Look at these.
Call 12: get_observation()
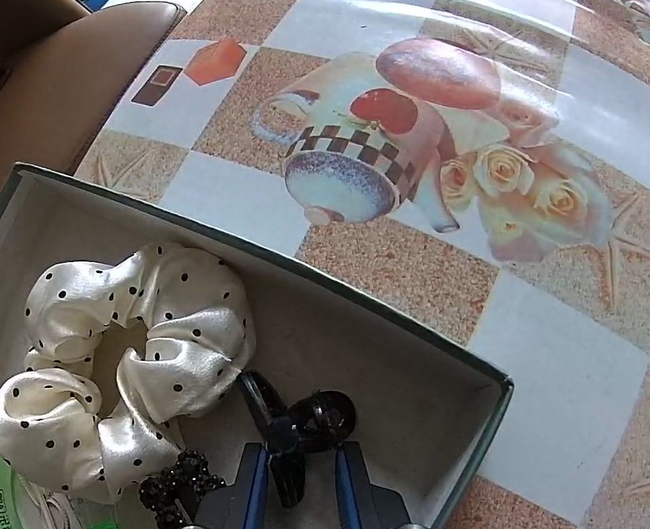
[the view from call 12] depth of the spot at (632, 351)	11cm
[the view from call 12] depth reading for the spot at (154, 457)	11cm
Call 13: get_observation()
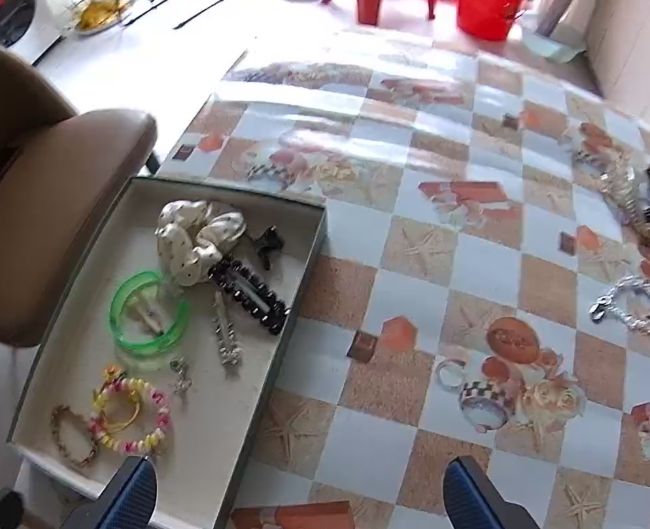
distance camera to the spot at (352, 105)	49cm
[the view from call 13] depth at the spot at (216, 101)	50cm
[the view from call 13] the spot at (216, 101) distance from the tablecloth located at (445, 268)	35cm
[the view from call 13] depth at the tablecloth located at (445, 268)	37cm
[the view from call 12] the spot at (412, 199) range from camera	15cm
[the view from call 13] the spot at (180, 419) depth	31cm
